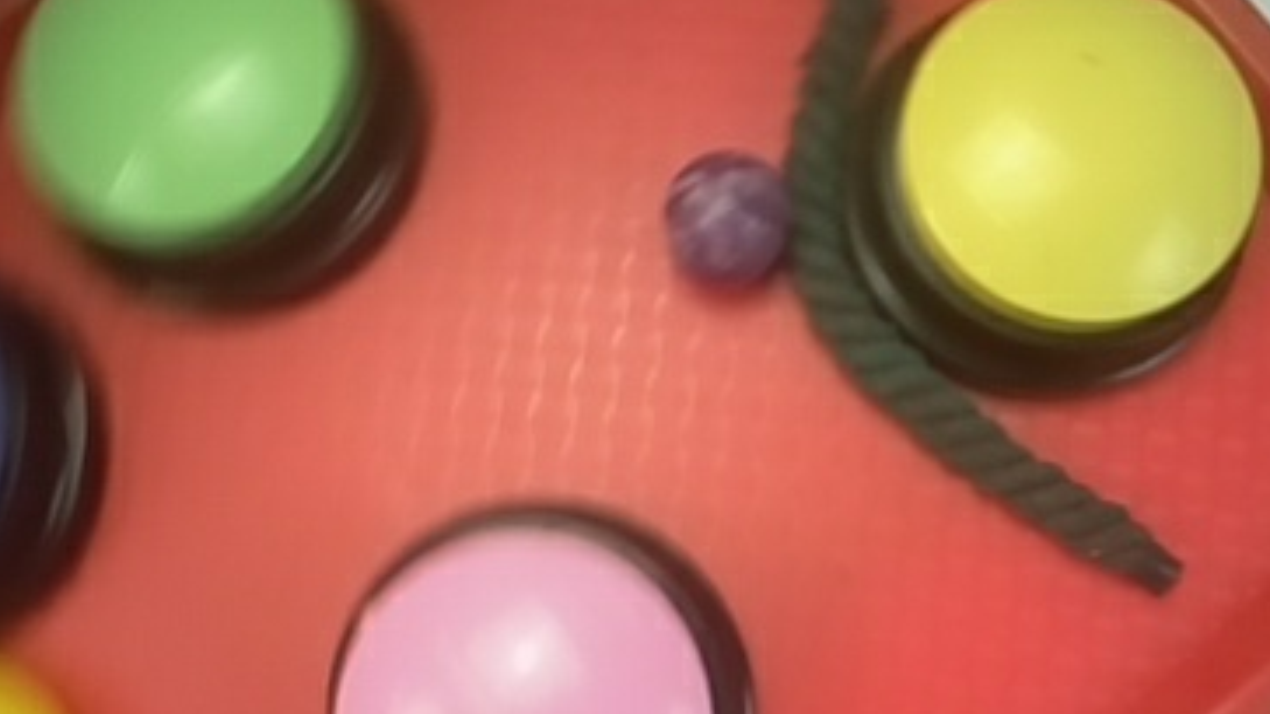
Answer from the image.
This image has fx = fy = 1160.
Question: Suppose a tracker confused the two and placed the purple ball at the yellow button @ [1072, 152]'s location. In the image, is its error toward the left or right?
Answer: right

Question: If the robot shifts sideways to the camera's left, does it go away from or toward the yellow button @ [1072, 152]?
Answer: away from

